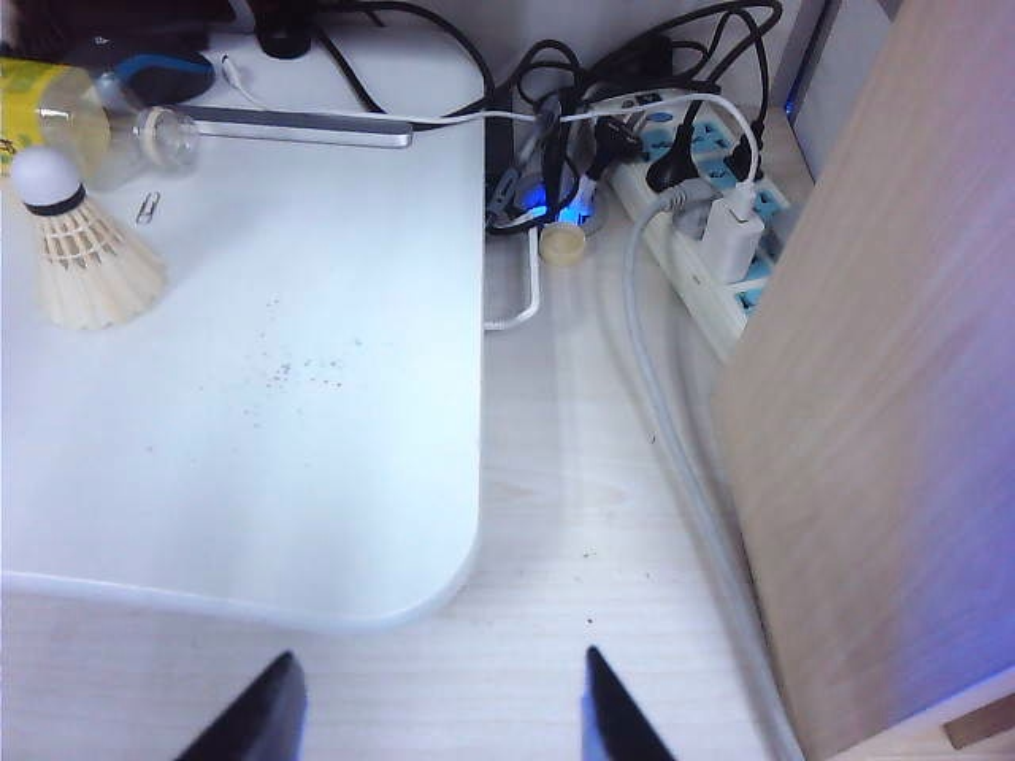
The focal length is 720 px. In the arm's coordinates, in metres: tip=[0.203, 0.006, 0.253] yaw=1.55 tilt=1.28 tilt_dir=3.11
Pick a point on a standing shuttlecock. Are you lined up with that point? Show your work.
Standing shuttlecock: at (78, 244)
Spot straight below the gripper: below the picture
Error right in the picture: about -0.190 m
Error up in the picture: about 0.223 m
Picture right, in the arm's axes = (cos(yaw), sin(yaw)) = (cos(1.55), sin(1.55)) = (0.021, 1.000)
Picture up, in the arm's axes = (-sin(yaw), cos(yaw)) = (-1.000, 0.021)
Move = error right * picture right + error up * picture up = -0.190 * (0.021, 1.000) + 0.223 * (-1.000, 0.021) = (-0.227, -0.185) m
Goal = tip + move = (0.203, 0.006) + (-0.227, -0.185) = (-0.024, -0.179) m
Length of the move = sqrt((-0.227)^2 + (-0.185)^2) = 0.293 m
Lined up (within 0.02 m)? 0.293 >= 0.02, so no
